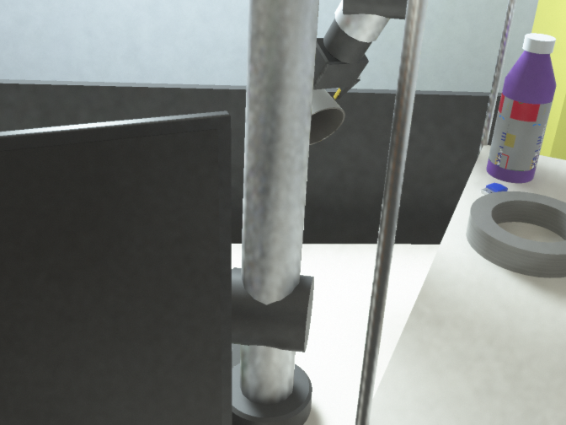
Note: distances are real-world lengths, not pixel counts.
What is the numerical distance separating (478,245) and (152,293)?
290 millimetres

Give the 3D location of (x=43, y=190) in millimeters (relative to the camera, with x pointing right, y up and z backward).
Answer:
(-146, 14, -409)

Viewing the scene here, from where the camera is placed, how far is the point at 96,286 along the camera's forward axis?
1.492 feet

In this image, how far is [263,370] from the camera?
0.747 meters

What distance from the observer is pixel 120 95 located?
112.7cm

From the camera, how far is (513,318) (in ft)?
1.655

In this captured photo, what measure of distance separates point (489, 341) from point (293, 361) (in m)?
0.328

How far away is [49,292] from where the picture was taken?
44.4cm

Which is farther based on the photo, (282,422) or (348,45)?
(348,45)

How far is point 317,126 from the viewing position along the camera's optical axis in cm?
100.8

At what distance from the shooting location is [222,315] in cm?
50.8

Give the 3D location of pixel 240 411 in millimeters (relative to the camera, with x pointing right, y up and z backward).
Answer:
(-49, -230, -764)

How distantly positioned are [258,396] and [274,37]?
1.351 ft

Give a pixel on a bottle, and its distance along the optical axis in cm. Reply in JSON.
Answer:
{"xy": [523, 112], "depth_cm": 67.3}

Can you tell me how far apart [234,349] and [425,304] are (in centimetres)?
44.5

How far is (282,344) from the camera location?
0.715 meters

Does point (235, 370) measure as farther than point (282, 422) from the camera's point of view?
Yes

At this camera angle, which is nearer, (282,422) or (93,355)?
(93,355)

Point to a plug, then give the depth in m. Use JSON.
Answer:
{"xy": [493, 188], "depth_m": 0.676}
